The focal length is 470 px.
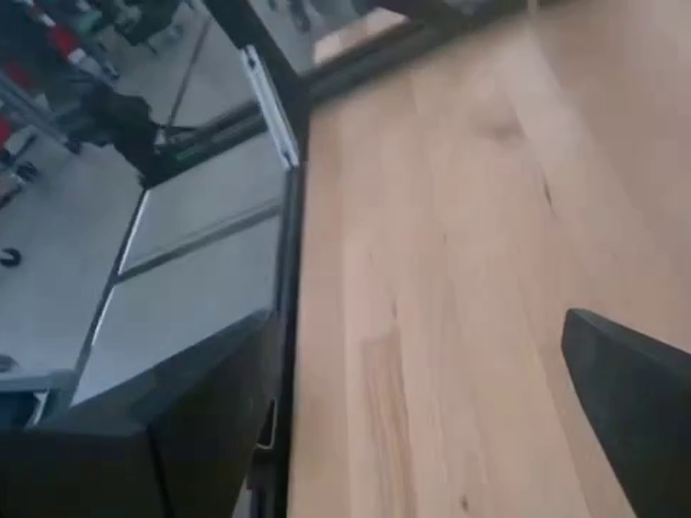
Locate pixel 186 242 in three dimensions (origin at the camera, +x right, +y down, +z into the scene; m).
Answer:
(-0.744, -0.078, 2.247)

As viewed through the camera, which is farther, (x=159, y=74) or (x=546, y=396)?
(x=159, y=74)

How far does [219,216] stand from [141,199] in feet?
2.789

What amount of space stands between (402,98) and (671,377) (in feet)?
1.680

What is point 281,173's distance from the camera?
22.40 inches

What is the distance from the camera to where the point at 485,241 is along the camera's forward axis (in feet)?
1.186

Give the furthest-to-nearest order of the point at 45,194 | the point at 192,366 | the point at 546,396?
the point at 45,194 > the point at 546,396 > the point at 192,366

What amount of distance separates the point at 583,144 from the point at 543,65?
0.419ft

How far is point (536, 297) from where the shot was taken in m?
0.312

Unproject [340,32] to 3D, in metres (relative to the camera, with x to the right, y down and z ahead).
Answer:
(-0.006, -0.332, 0.682)

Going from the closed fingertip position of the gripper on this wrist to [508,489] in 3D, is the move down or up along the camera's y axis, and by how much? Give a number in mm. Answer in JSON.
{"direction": "down", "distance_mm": 111}

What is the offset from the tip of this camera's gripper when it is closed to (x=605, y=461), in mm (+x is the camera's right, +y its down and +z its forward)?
(120, 89, 129)

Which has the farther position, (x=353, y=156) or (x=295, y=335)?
(x=353, y=156)

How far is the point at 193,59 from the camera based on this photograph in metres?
3.737

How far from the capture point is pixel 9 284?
297.5 cm

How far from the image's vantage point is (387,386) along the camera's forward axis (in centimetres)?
33.3

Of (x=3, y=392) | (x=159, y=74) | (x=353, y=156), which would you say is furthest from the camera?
(x=159, y=74)

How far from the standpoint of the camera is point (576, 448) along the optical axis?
248 millimetres

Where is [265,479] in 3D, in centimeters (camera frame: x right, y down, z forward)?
(-5.6, 15.5, 33.1)

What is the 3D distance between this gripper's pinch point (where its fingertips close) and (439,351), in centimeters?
22.9

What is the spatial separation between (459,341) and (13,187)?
450.4cm

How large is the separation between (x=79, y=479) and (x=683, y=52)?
486mm

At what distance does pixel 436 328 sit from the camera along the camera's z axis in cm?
33.8

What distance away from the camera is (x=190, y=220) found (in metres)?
2.347

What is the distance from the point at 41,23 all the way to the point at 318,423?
0.601 meters

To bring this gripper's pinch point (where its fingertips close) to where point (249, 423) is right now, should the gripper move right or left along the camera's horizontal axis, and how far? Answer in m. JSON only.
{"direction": "left", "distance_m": 0.037}
